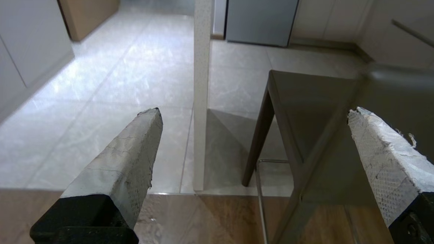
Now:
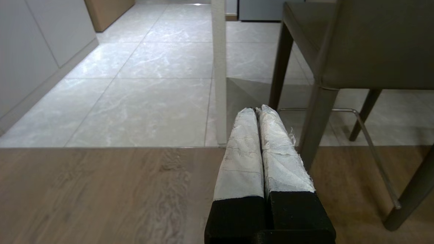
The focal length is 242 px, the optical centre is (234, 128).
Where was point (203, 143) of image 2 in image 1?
[178, 189]
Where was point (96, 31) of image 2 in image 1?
[72, 40]
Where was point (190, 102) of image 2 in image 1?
[168, 137]
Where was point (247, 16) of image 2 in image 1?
[234, 36]
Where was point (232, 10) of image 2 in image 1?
[219, 29]
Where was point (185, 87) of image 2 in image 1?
[164, 118]
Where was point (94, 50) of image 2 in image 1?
[69, 64]
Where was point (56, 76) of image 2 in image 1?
[22, 97]
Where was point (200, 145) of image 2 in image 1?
[175, 191]
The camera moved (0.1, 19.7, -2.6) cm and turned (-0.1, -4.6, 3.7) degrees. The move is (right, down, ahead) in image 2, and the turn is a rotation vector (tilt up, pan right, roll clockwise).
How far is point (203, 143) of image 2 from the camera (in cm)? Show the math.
In image 1: (178, 189)
Lens distortion: small
With the camera's turn undone = (178, 189) rotated by (0.1, 4.6, -3.7) degrees = (202, 190)
Parallax in y = 190 - 143 = 47 px
Pixels from centre = 190 - 128 = 62 px
Depth = (focal length * move down - pixels from centre * move ahead) / parallax = (242 * 19.7 - 62 * (-2.6)) / 47 = (4767.4 - (-161.2)) / 47 = 4928.6 / 47 = 104.9 cm
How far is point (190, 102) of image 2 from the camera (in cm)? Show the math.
In image 1: (168, 137)
Lens distortion: small
With the camera's turn undone = (168, 137) rotated by (0.1, 4.6, -3.7) degrees = (189, 140)
Parallax in y = 140 - 102 = 38 px
Pixels from centre = 140 - 128 = 12 px
Depth = (focal length * move down - pixels from centre * move ahead) / parallax = (242 * 19.7 - 12 * (-2.6)) / 38 = (4767.4 - (-31.2)) / 38 = 4798.6 / 38 = 126.3 cm
